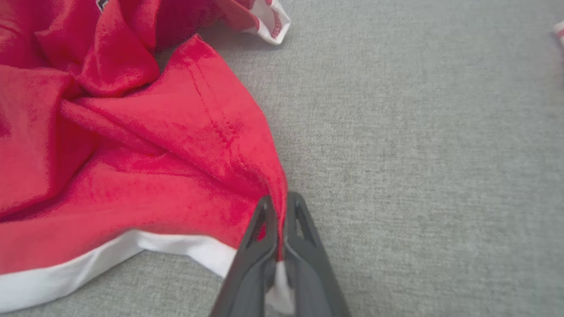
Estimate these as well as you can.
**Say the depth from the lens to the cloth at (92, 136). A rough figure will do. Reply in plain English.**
About 5 inches.

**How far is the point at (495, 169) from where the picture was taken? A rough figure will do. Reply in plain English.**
Close to 4 inches.

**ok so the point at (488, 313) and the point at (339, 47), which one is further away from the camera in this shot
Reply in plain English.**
The point at (339, 47) sits farther back.

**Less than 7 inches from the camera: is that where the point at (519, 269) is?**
Yes

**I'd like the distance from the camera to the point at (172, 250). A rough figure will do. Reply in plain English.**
Around 4 inches.

